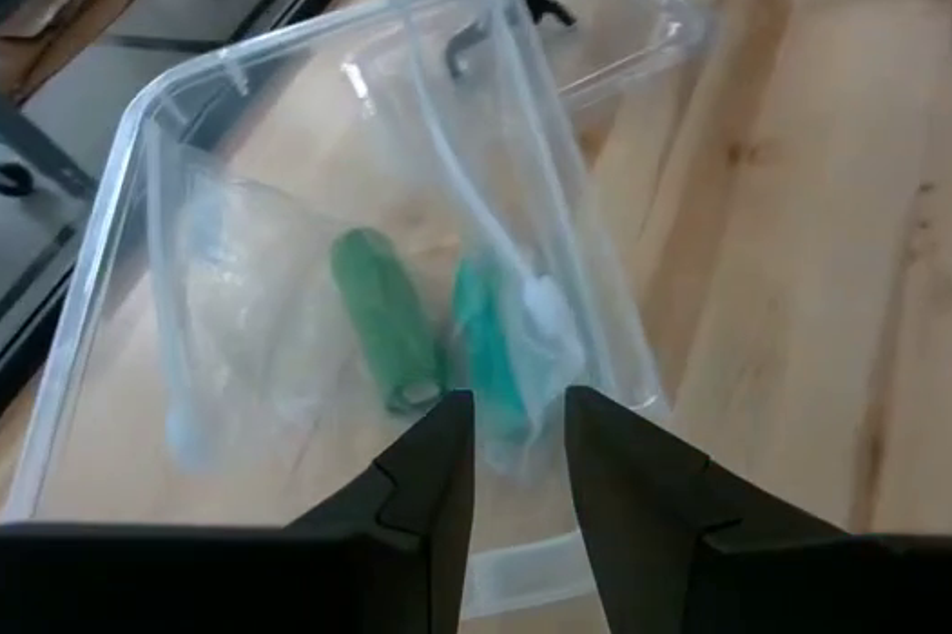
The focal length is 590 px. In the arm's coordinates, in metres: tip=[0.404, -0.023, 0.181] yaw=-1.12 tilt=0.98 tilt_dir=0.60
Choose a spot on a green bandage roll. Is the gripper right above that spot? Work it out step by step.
Green bandage roll: at (379, 296)
Where the gripper would land: (577, 593)
Gap right in the image: about -0.091 m
Gap up in the image: about 0.154 m
Image right, in the arm's axes = (cos(yaw), sin(yaw)) = (cos(-1.12), sin(-1.12)) = (0.436, -0.900)
Image up, in the arm's axes = (-sin(yaw), cos(yaw)) = (0.900, 0.436)
Move = gap right * image right + gap up * image up = -0.091 * (0.436, -0.900) + 0.154 * (0.900, 0.436) = (0.099, 0.149) m
Goal = tip + move = (0.404, -0.023) + (0.099, 0.149) = (0.503, 0.126) m
Distance to move = sqrt(0.099^2 + 0.149^2) = 0.179 m
Lined up (within 0.02 m)? 0.179 >= 0.02, so no
